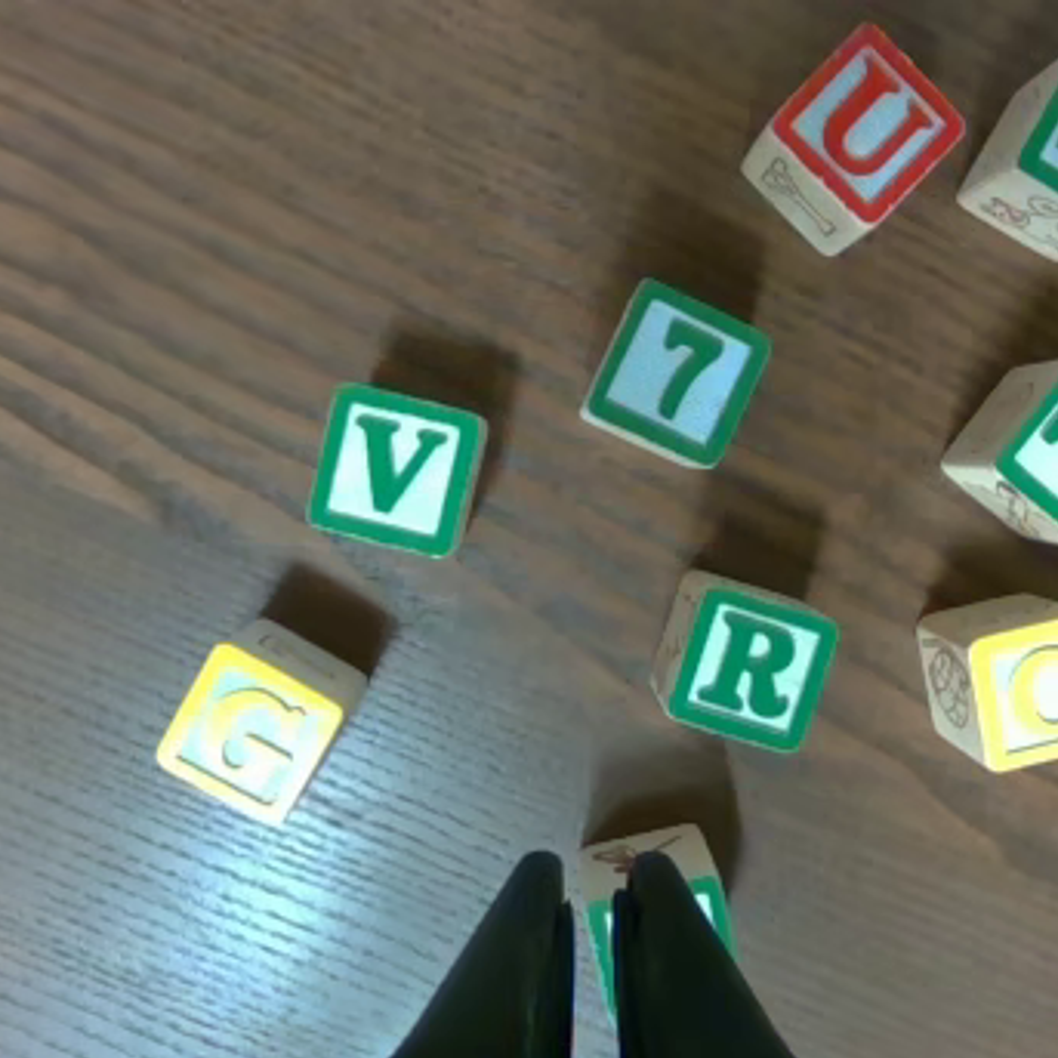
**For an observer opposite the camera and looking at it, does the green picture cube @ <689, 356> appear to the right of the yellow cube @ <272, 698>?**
no

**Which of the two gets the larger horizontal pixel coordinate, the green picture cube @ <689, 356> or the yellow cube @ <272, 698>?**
the green picture cube

